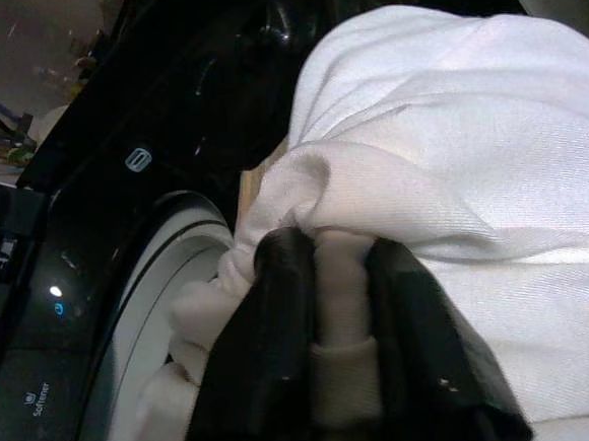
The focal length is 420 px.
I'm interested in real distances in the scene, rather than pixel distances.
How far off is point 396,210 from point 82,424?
1.620 ft

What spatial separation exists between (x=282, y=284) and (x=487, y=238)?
0.05 meters

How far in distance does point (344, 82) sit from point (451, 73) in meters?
0.04

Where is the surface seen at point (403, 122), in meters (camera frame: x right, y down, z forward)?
(0.029, -0.026, 0.107)

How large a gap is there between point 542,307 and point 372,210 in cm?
4.5

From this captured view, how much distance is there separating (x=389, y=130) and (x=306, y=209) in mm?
34

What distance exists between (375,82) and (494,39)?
0.05 metres

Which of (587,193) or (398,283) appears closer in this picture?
(398,283)

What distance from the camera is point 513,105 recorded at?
0.359ft

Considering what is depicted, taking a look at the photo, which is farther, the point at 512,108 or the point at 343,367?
the point at 512,108

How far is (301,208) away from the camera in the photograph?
92 mm

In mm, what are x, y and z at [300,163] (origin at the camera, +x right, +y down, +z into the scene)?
(1, -14, 99)

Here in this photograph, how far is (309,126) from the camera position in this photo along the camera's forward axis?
0.14 meters

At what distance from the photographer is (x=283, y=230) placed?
8.5 cm

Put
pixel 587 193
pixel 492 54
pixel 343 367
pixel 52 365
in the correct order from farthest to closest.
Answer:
pixel 52 365 → pixel 492 54 → pixel 587 193 → pixel 343 367

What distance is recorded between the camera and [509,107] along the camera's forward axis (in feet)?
0.36

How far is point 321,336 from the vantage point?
0.07 metres

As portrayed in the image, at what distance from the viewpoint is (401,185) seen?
0.283 ft

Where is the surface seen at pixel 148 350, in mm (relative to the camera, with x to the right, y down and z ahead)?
(-191, 170, 543)

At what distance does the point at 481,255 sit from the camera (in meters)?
0.09

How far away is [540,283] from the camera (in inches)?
3.65

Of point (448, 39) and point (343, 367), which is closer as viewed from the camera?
point (343, 367)

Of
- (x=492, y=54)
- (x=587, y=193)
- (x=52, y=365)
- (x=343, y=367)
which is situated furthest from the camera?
(x=52, y=365)
